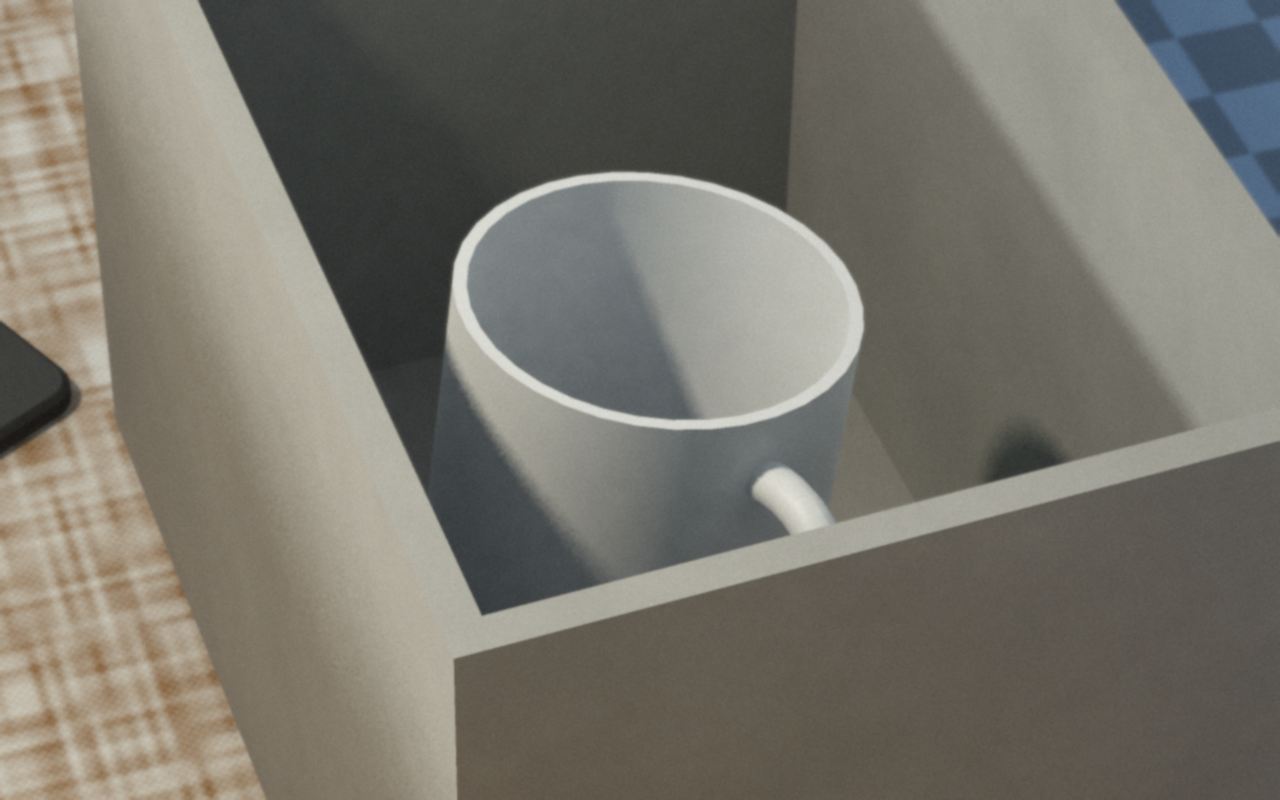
Input: Find the depth of the surface at <750, 358>.
Output: 1003 millimetres.
Input: Tell me the depth offset from the mug located at <639, 342> to the surface at <376, 360>.
Output: 163 millimetres.
Input: Estimate the camera's range to the surface at <866, 378>.
Output: 1159 millimetres.
